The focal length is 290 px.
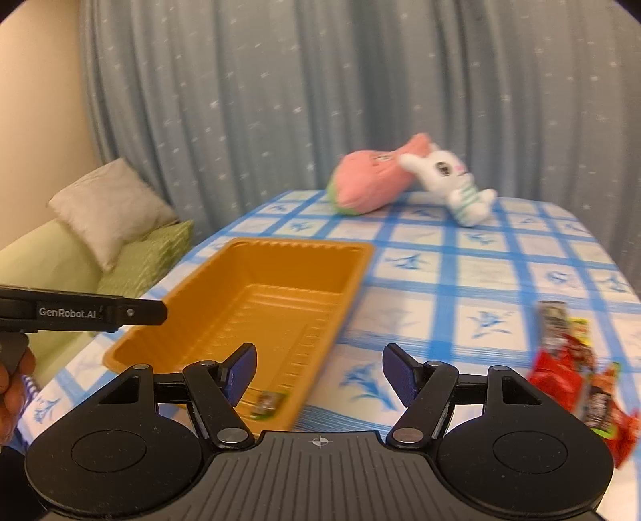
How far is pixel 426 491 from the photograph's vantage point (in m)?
0.040

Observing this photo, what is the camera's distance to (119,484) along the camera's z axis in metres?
0.035

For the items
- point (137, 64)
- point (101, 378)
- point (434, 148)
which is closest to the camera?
point (101, 378)

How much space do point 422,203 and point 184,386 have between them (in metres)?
0.675

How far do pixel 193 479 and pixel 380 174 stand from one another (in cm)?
58.7

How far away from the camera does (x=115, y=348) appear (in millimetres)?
248

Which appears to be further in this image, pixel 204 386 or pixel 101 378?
pixel 101 378

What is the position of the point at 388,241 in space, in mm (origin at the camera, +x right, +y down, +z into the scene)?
(118, -63, 508)

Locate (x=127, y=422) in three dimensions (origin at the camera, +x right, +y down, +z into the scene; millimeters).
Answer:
(-45, 34, 53)

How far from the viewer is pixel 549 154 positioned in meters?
0.583

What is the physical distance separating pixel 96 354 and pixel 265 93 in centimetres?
82.3

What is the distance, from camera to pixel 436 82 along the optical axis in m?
0.567

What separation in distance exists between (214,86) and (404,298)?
909 millimetres

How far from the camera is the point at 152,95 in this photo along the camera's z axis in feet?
2.957

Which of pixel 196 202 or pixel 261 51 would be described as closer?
pixel 261 51

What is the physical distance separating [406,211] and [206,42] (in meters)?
0.864

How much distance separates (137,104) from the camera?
97.3 cm

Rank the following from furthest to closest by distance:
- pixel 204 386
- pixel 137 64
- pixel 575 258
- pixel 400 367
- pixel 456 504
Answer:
1. pixel 137 64
2. pixel 575 258
3. pixel 400 367
4. pixel 204 386
5. pixel 456 504

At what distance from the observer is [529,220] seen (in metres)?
0.521

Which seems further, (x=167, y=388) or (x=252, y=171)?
(x=252, y=171)

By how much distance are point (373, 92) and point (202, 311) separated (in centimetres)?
74.7

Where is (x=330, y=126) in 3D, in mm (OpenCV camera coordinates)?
(31, -433, 780)

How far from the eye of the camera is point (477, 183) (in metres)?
0.704
